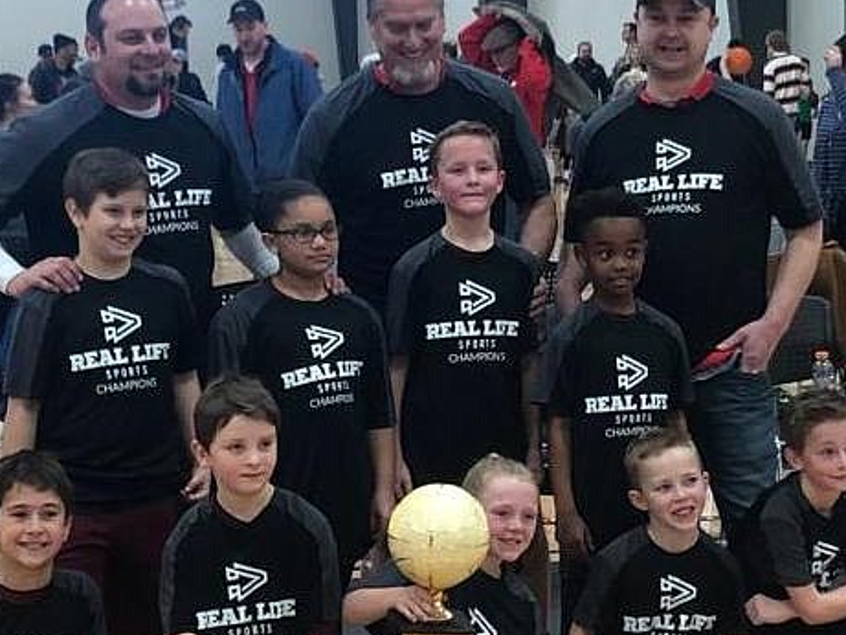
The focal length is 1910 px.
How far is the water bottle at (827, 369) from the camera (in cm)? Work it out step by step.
Edges: (824, 349), (824, 387)
Real size: about 13.9 cm
Size in pixels = 387 - 349 = 38 px
Depth = focal length * real size / size in pixels = 1910 * 13.9 / 38 = 698.7 cm
